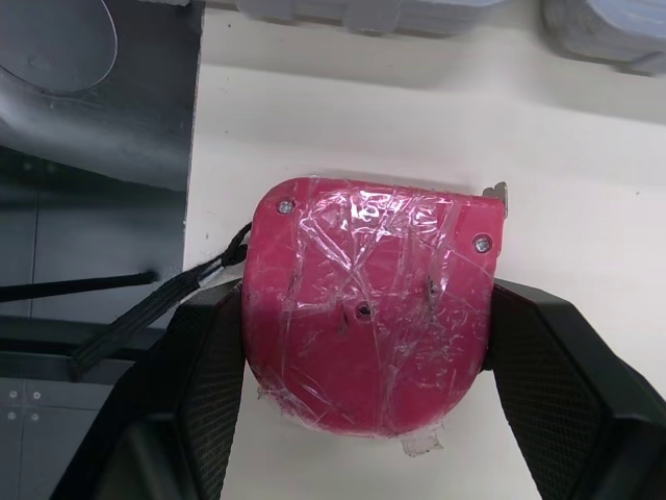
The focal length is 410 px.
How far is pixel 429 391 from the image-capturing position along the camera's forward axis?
86 millimetres

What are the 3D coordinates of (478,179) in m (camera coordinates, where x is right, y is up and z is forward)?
(0.038, 0.020, 0.105)

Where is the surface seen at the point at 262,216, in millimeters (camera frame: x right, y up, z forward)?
(-15, 9, 90)

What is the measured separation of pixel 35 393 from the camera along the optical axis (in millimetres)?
781

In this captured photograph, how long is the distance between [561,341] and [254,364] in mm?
59

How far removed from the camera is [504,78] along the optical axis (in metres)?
0.107

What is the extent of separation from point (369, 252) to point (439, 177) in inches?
1.28

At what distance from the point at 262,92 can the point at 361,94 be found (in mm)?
25

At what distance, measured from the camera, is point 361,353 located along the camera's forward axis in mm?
85

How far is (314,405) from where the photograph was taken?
8.5cm

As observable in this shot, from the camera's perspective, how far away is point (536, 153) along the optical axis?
10.8cm

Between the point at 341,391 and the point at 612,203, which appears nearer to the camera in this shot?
the point at 341,391

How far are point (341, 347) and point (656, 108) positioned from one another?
0.110m

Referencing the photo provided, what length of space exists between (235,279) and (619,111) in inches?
4.48

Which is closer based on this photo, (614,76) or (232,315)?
(232,315)

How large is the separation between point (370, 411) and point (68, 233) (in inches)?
34.11

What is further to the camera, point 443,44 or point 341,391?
point 443,44

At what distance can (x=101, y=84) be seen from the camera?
6.89 inches

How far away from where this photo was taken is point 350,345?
85mm

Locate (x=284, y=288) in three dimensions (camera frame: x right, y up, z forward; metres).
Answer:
(-0.010, -0.007, 0.086)

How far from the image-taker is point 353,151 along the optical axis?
4.07 inches
